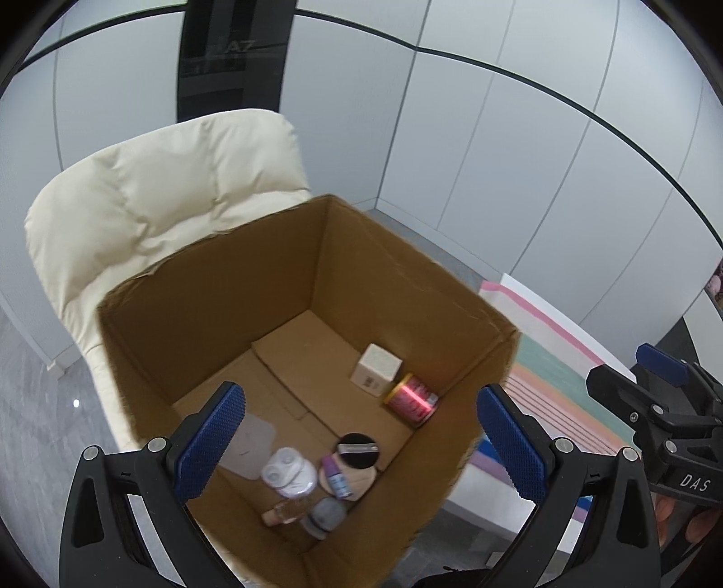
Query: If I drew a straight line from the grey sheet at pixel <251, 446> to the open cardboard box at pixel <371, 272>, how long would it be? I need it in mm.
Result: roughly 262 mm
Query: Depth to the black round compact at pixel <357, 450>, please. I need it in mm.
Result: roughly 309 mm
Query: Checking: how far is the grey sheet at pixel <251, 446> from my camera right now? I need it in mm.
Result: roughly 283 mm
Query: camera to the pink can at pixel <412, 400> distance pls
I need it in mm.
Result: roughly 349 mm
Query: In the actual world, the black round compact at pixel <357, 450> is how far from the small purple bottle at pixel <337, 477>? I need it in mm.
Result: roughly 44 mm
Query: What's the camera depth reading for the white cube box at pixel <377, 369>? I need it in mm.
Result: roughly 366 mm
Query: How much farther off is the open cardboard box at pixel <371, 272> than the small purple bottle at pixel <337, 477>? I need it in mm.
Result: roughly 69 mm
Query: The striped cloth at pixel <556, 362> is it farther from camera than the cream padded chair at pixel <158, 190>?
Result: yes
